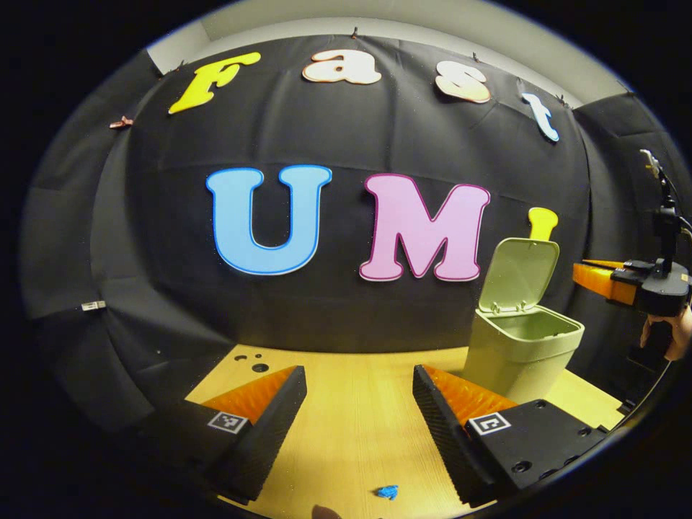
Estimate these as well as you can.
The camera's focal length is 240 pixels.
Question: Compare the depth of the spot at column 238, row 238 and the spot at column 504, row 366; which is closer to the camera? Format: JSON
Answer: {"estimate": "spot at column 504, row 366"}

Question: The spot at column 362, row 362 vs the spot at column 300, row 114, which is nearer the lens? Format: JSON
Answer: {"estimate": "spot at column 300, row 114"}

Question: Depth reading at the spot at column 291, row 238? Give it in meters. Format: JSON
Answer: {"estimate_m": 0.542}

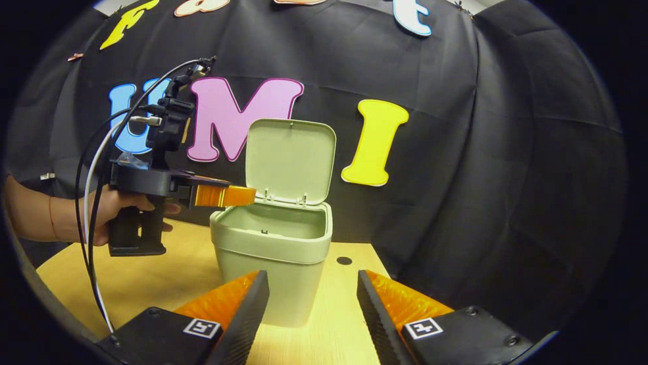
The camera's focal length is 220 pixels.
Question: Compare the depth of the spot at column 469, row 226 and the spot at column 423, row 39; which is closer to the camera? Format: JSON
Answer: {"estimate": "spot at column 423, row 39"}

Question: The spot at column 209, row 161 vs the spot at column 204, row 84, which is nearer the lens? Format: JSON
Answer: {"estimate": "spot at column 204, row 84"}

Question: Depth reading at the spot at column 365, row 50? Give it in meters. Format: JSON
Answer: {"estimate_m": 0.517}

